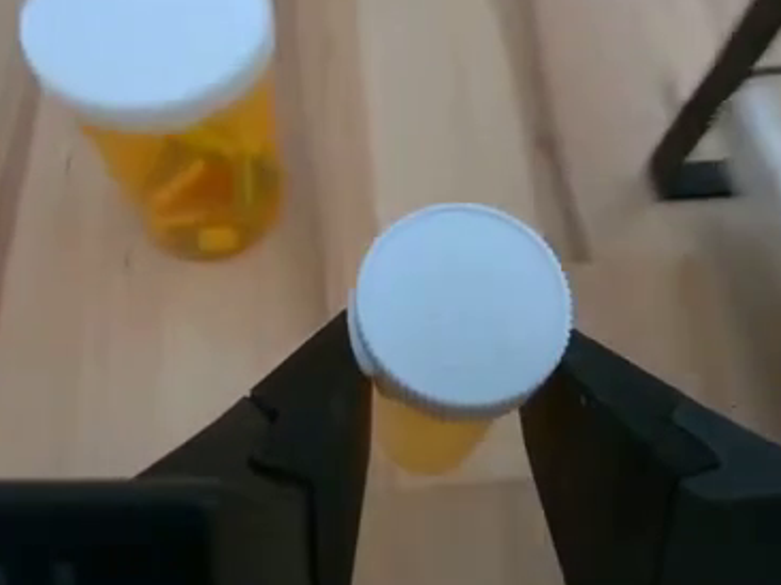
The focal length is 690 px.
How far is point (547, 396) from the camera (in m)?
0.088
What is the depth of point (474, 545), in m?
0.145
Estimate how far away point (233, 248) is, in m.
0.174
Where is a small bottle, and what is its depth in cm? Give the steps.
Pixel: (146, 11)
Endpoints: (97, 143), (272, 14)
Size in the image = √((272 − 97)² + (143 − 14)²) = 217 px
True size ≈ 4.0 cm
Depth = focal length × true size / size in the image = 690 × 4.0 / 217 = 12.7 cm
